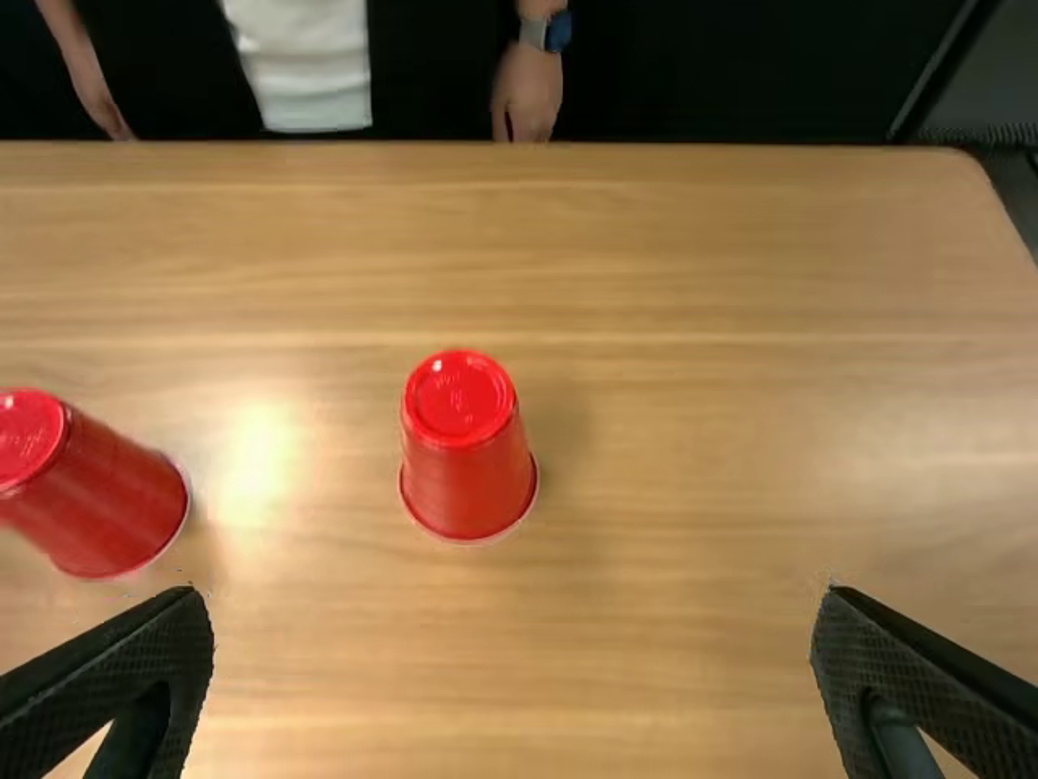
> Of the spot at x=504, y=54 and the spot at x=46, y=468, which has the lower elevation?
The spot at x=504, y=54
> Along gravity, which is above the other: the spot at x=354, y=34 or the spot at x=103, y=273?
The spot at x=354, y=34
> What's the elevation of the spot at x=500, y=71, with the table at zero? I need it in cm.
Approximately 4.1 cm
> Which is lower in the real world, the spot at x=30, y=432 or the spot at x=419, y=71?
The spot at x=419, y=71
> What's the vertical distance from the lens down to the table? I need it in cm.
Approximately 41.3 cm
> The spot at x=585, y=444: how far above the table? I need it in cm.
Approximately 0.0 cm
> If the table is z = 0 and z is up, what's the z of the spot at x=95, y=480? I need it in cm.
Approximately 8.1 cm
